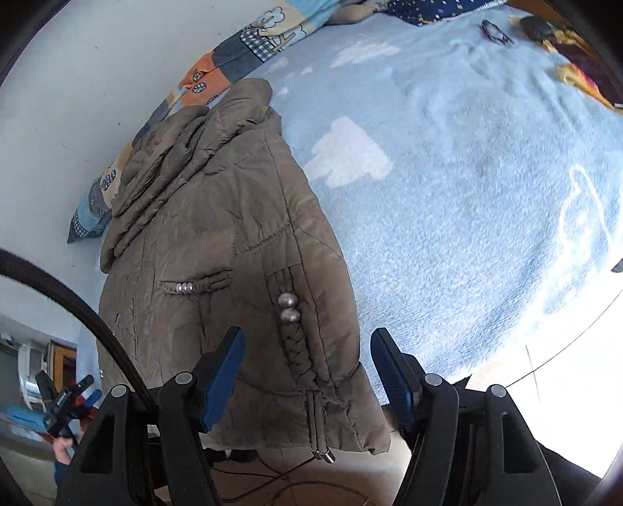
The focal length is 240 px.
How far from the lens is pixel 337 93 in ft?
0.782

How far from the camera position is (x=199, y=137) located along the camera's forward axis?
28.4cm

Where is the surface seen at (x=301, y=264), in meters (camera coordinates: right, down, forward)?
(-0.003, -0.001, 0.137)

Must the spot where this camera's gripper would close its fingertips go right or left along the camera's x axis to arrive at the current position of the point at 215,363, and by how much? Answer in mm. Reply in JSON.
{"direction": "left", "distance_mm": 37}

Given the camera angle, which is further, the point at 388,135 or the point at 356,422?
the point at 388,135

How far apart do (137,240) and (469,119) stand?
469mm

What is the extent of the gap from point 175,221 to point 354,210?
204 mm

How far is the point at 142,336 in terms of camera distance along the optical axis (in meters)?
0.226

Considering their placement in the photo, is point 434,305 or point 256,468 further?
point 256,468

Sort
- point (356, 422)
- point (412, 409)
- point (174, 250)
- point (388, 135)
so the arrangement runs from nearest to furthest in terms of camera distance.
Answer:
point (412, 409)
point (356, 422)
point (388, 135)
point (174, 250)

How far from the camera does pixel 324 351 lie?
0.121 meters

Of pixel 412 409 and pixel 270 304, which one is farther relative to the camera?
pixel 270 304

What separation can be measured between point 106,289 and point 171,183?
0.279 m

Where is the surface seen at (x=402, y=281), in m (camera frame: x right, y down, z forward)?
(0.061, 0.010, 0.144)

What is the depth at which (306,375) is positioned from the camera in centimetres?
12.3

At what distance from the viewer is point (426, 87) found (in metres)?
0.168

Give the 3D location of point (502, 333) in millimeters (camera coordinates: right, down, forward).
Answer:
(126, 43, 112)

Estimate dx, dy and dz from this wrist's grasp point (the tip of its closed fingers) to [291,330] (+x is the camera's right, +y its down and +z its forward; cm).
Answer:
(-1.0, 0.0, 0.3)

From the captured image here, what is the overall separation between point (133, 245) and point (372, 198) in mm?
386

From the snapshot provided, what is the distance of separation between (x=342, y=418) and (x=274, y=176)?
16.8 centimetres

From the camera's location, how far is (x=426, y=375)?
2.91 inches

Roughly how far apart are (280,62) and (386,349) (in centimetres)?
69.4

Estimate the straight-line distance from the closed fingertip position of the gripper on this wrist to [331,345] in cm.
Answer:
1.5

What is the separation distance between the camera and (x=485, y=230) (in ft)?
0.392

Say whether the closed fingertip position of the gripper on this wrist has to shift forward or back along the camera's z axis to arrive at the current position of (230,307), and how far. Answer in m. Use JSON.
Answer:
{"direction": "forward", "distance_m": 0.038}

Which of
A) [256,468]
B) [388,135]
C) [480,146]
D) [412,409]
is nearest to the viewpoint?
[412,409]

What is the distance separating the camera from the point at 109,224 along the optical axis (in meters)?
0.821
